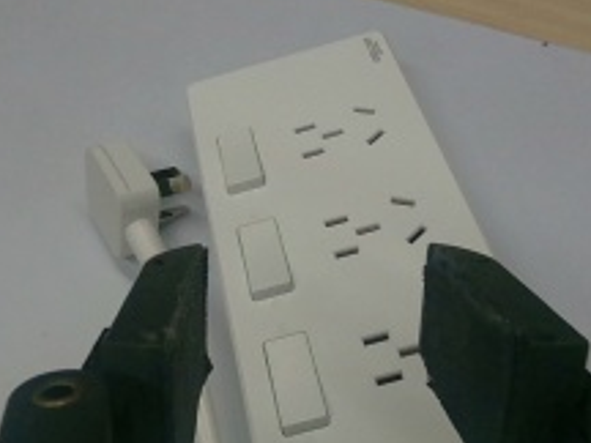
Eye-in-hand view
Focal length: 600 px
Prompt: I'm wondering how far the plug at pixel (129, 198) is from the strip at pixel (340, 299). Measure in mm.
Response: approx. 83 millimeters

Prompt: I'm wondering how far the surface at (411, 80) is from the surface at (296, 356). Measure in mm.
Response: approx. 145 millimeters

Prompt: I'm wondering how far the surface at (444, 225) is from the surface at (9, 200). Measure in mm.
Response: approx. 188 millimeters

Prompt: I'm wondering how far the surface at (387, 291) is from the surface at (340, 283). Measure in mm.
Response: approx. 15 millimeters

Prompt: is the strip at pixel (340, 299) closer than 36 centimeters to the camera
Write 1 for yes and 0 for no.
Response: 1

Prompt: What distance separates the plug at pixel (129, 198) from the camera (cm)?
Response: approx. 20.9 centimeters

